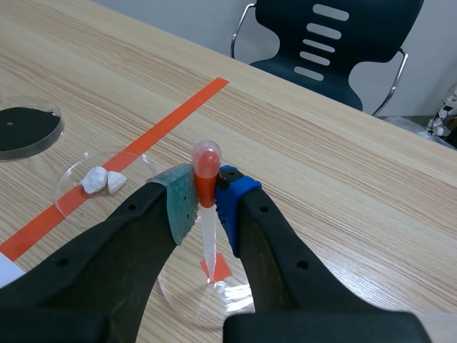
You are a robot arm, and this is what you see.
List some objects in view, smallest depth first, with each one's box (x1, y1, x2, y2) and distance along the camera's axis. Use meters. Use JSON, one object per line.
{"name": "clear petri dish", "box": [158, 222, 254, 329], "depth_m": 0.214}
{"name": "orange tape strip", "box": [0, 78, 228, 261], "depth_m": 0.217}
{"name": "orange square", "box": [200, 253, 232, 282], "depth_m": 0.226}
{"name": "clear petri dish", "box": [54, 148, 156, 229], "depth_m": 0.249}
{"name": "white stone", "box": [81, 166, 108, 194], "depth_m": 0.254}
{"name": "white stone", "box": [107, 171, 127, 194], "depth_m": 0.258}
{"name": "petri dish with black powder", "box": [0, 96, 64, 161], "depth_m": 0.298}
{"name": "dark green plastic chair", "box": [231, 0, 423, 116], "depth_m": 0.894}

